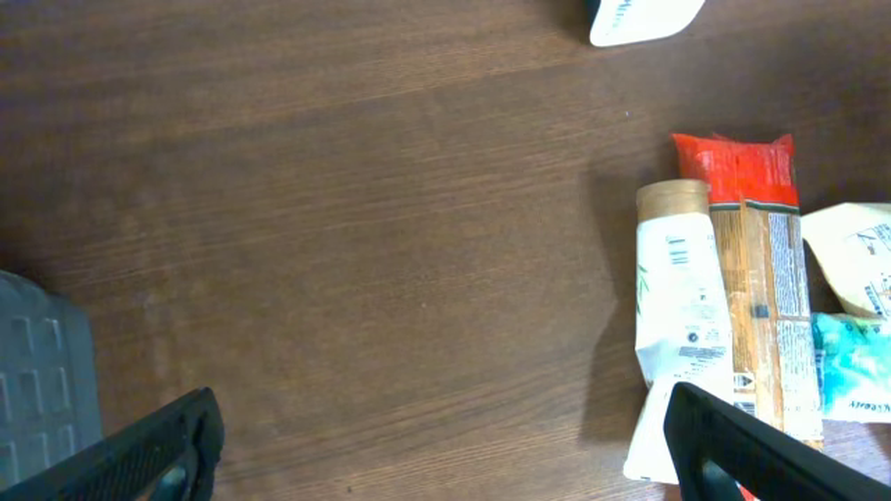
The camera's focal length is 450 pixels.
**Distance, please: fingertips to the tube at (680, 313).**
273 mm

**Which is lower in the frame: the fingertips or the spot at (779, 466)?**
the spot at (779, 466)

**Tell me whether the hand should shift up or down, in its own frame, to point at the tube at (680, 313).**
down

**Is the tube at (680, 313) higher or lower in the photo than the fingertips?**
higher

